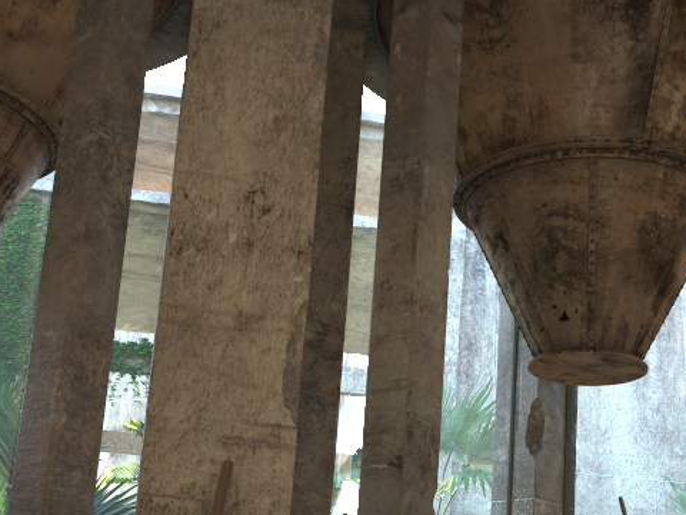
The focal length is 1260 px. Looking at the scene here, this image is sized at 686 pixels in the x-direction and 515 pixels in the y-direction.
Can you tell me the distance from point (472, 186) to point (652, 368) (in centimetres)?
4396

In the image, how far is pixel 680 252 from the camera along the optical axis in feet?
28.0

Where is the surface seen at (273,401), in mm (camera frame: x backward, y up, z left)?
(-5231, -601, 291)

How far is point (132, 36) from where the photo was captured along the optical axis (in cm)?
748

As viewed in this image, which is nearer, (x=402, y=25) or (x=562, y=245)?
(x=402, y=25)

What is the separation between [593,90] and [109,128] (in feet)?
10.2

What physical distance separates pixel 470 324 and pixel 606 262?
41.3 meters

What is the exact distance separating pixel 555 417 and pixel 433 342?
4.51 meters

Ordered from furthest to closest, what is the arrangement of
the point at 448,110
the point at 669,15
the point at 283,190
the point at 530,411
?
the point at 530,411 > the point at 669,15 > the point at 448,110 > the point at 283,190

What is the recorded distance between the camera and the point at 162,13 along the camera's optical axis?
9560mm

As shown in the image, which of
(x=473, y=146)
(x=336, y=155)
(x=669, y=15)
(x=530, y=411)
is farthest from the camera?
(x=530, y=411)

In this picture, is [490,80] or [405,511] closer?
[405,511]

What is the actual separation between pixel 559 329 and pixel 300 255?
3.43m

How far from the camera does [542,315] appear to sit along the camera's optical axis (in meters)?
8.53

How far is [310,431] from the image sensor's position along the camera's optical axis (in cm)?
880

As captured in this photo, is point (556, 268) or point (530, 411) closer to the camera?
point (556, 268)

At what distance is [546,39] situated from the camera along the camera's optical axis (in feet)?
27.3

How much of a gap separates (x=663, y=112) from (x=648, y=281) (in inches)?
43.1

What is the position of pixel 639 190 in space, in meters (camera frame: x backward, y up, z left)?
(-8.29, 0.42, -1.94)

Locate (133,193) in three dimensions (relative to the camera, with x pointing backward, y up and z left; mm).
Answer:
(-45713, 2210, 7487)

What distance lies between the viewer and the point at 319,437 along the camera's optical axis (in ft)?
28.8

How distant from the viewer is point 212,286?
17.7 ft

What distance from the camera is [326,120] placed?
9.66m
